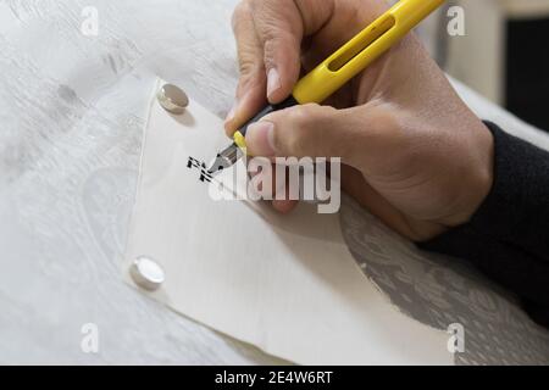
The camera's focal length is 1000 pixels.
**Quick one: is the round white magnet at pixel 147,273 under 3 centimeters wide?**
yes

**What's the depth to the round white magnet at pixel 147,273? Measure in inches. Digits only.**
15.9

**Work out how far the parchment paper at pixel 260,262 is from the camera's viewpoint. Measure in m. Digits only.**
0.436

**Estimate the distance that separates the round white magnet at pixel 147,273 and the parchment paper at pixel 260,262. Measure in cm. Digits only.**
5.6

